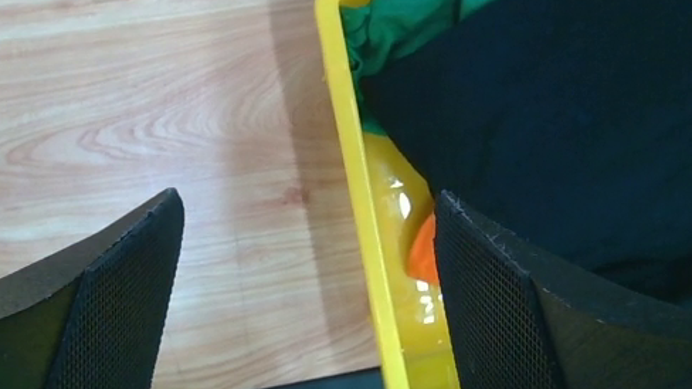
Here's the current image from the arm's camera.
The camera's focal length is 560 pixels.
### What about the yellow tray at 389,193, within 91 mm of the jaw tips?
Nope.

### Fingertips: closer than 100 mm to the black cloth at 583,111?
Nope.

